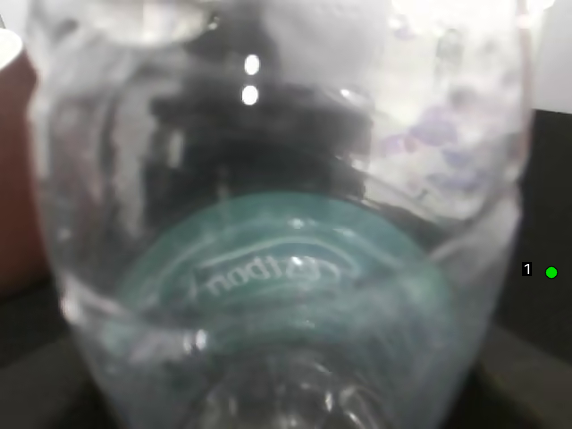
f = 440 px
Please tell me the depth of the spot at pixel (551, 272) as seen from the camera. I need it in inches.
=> 8.2 inches
